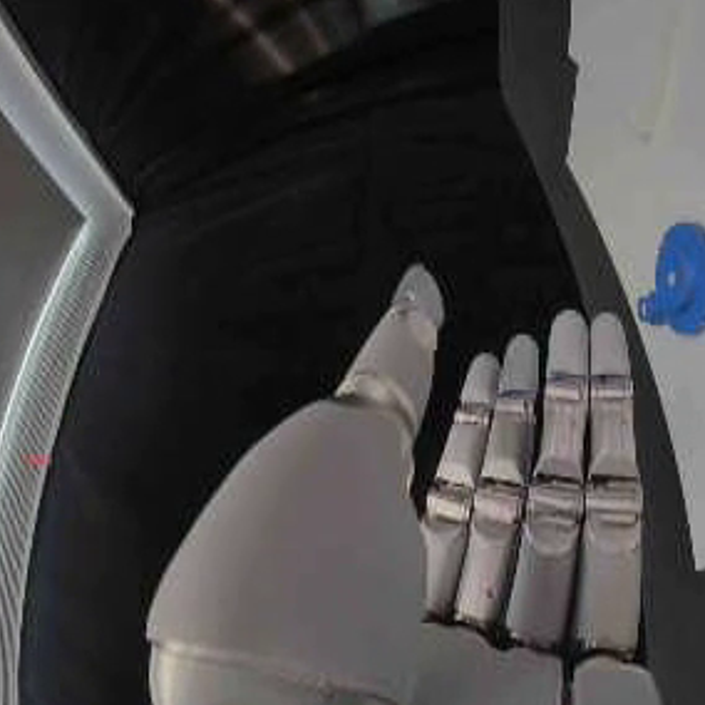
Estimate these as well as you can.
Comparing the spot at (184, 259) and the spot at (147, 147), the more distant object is the spot at (147, 147).
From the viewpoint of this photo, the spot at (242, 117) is 123.9 cm away.
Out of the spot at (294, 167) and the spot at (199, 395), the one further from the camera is the spot at (294, 167).
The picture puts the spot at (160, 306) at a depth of 113.9 cm.
